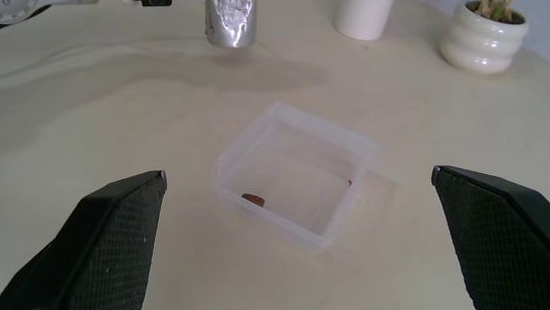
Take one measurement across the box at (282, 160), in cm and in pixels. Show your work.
Physical span ~ 11.8 cm
Opposite edges: (240, 136), (354, 202)
Span in pixels = sqrt((354 - 240)**2 + (202 - 136)**2) = 132 px
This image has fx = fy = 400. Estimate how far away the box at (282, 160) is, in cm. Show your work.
Distance from the camera = focal length * physical span / span in pixels = 400 * 11.8 / 132 = 35.8 cm
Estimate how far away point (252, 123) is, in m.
0.41
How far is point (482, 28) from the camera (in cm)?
52.8
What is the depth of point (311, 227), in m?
0.32
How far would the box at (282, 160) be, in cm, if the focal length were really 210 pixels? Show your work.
Distance from the camera = focal length * physical span / span in pixels = 210 * 11.8 / 132 = 18.8 cm
